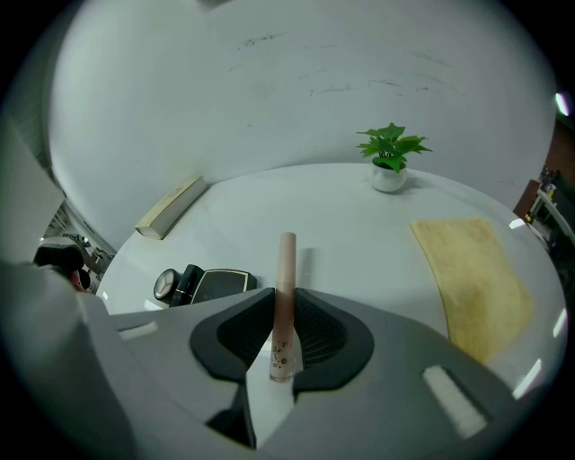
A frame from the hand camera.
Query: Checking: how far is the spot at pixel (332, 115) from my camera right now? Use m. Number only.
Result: 0.249
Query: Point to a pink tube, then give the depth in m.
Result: (285, 263), 0.121 meters
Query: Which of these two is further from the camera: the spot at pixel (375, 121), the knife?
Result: can't see any knife
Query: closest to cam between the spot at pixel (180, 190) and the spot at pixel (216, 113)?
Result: spot at pixel (216, 113)
